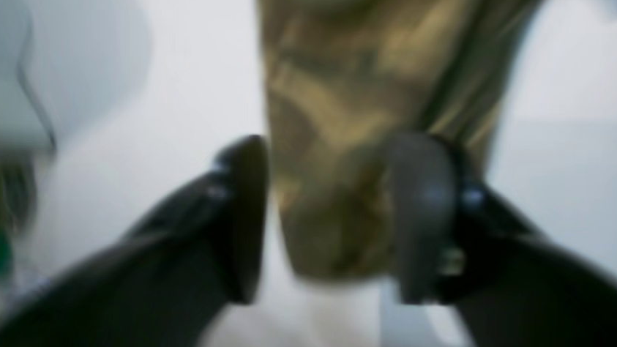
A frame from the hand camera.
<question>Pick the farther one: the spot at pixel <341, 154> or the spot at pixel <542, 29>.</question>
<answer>the spot at pixel <341, 154></answer>
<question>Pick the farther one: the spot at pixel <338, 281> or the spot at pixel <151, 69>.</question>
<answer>the spot at pixel <151, 69></answer>
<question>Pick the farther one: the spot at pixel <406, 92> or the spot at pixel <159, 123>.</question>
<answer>the spot at pixel <159, 123></answer>
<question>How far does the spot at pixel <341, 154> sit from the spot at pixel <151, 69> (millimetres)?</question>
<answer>168 millimeters</answer>
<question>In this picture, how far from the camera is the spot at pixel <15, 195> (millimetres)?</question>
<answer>409 millimeters</answer>
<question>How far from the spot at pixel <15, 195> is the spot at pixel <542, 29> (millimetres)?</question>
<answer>464 millimeters</answer>
